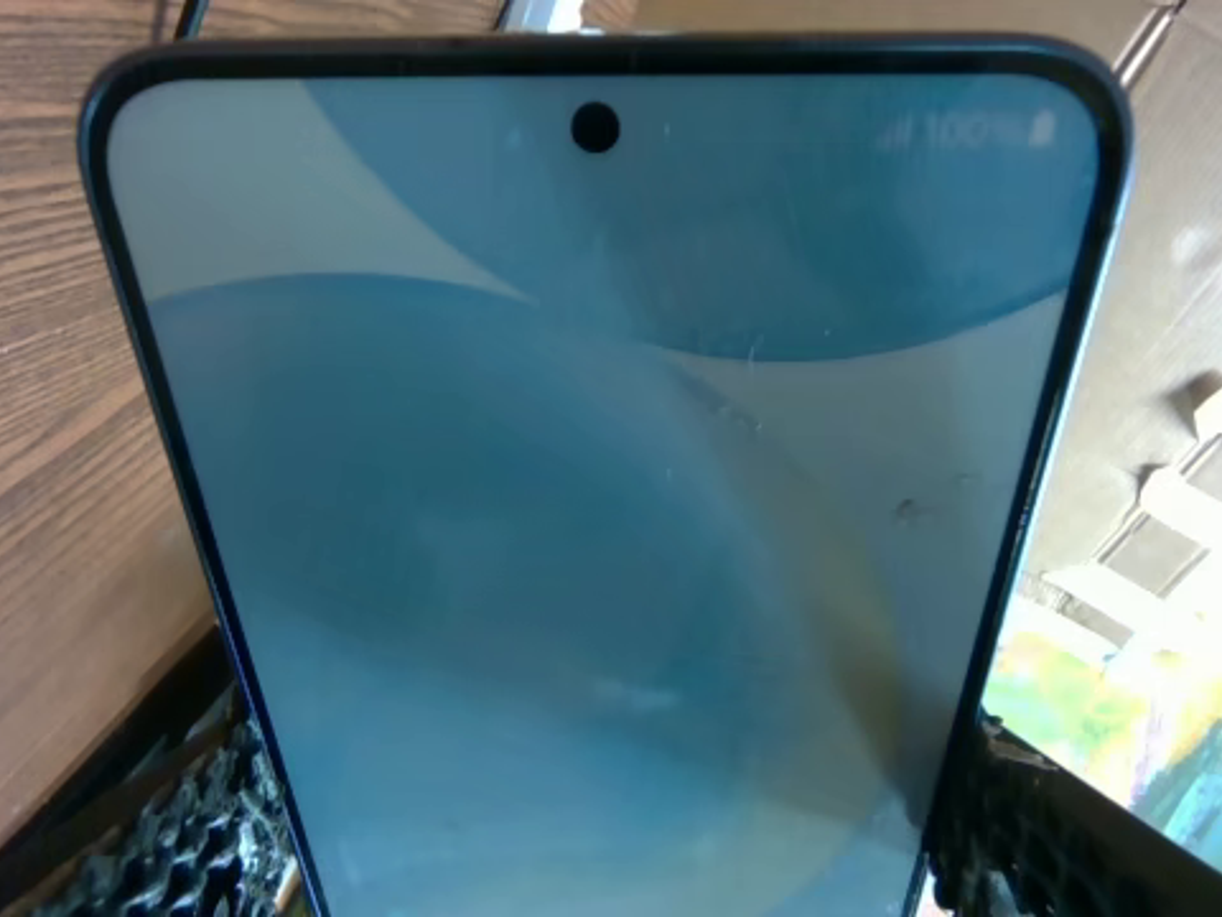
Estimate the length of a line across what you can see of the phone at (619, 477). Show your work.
Actual size ≈ 7.4 cm
Opposite edges: (176, 477), (1039, 477)
Apparent size = 1039 - 176 = 863 px
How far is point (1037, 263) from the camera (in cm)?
6.1
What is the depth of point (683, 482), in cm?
7.1
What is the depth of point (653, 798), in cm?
8.8
